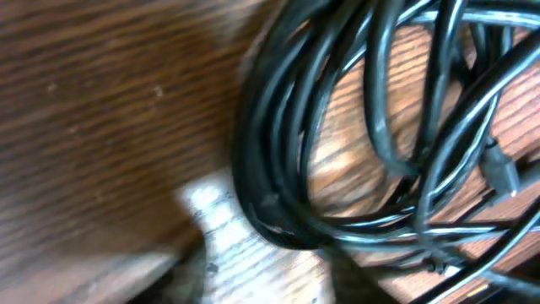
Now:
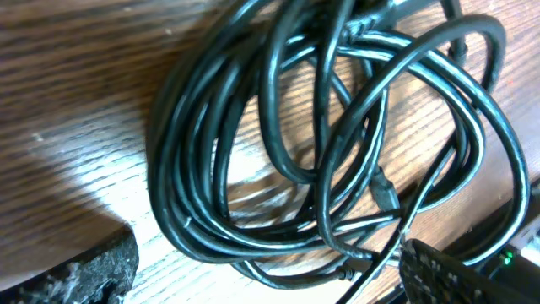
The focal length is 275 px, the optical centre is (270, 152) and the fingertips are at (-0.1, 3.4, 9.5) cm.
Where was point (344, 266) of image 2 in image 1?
[434, 258]
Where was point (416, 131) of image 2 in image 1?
[537, 95]
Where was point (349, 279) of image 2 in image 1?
[439, 273]
